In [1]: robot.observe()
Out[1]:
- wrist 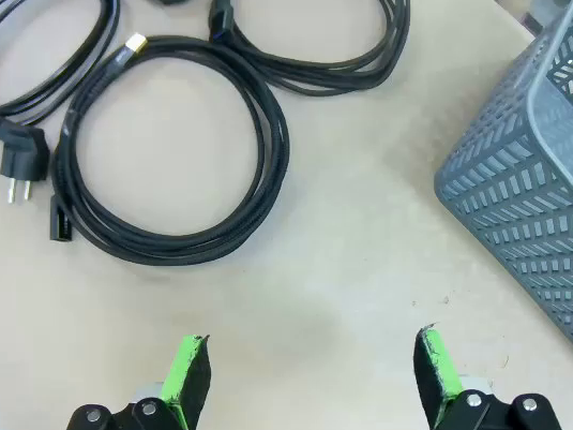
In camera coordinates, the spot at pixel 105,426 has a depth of 8.1 cm.
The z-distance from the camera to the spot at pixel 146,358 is 23.2 cm.
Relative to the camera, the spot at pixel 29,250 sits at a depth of 23.5 cm.
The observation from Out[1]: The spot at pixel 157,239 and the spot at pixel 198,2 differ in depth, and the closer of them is the spot at pixel 157,239.
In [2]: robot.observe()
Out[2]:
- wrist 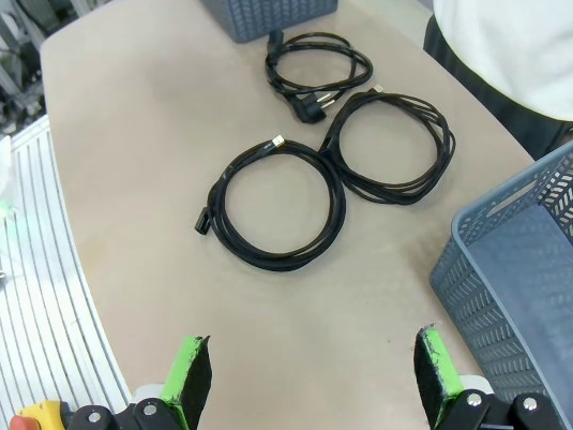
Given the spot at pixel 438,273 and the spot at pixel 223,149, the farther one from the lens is the spot at pixel 223,149.
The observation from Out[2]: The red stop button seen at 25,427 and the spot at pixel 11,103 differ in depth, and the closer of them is the red stop button seen at 25,427.
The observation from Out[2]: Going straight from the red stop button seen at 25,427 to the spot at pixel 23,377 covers 14.4 cm.
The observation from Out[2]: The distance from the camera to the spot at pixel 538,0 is 38.0 cm.
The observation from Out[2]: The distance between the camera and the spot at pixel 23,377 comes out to 52.4 cm.
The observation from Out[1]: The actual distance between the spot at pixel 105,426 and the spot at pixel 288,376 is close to 17.3 cm.
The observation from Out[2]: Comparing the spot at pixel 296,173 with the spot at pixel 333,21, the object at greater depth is the spot at pixel 333,21.
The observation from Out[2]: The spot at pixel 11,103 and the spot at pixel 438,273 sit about 238.0 cm from each other.
